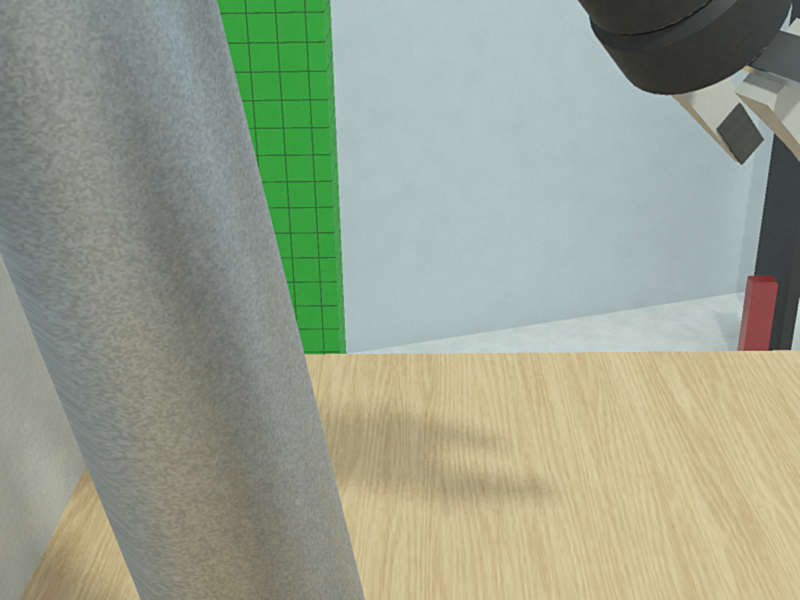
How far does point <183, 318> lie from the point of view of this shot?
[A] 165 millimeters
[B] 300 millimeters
B

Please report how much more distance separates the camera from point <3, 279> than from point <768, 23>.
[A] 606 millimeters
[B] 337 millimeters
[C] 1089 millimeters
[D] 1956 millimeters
B

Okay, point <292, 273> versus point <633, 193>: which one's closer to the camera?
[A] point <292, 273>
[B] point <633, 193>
A

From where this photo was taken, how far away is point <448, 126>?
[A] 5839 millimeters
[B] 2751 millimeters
B

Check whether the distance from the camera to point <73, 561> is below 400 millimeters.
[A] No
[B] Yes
A

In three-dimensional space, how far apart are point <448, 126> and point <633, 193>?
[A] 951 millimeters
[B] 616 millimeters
B

